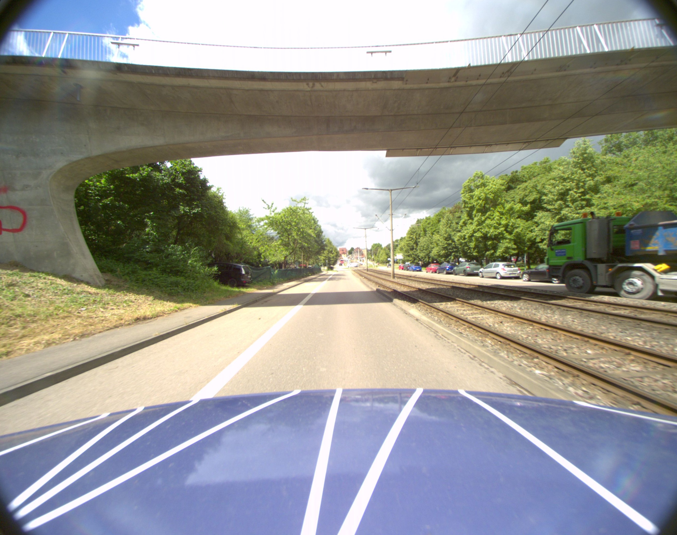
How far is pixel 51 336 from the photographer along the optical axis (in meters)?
5.26

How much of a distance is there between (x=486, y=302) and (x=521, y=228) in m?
21.7

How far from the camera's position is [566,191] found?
57.8 ft

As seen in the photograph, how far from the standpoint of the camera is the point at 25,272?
28.0 feet

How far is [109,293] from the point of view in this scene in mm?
8778

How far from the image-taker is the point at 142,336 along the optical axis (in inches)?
231

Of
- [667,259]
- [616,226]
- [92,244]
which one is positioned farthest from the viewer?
[92,244]

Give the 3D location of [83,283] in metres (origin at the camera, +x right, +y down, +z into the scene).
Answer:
(-9.66, 0.50, 8.97)

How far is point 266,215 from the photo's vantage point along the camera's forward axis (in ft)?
74.2

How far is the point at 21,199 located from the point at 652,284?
839 inches

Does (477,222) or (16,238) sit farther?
(477,222)

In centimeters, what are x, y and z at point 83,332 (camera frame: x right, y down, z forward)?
(-620, 150, 575)

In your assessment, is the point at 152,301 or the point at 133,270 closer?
the point at 152,301

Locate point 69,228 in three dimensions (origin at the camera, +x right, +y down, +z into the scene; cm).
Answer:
(-1028, -158, 904)

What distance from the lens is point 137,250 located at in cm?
1298

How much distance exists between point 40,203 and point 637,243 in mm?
21999

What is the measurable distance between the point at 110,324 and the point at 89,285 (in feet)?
13.9

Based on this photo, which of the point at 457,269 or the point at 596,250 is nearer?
the point at 596,250

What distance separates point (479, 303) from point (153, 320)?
1131cm

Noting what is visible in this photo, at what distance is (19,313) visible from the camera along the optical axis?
597 cm

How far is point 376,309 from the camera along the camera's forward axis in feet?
28.2

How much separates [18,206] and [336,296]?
12821 millimetres

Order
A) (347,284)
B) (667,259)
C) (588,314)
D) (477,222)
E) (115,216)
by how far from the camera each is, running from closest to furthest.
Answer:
(588,314) → (667,259) → (115,216) → (347,284) → (477,222)
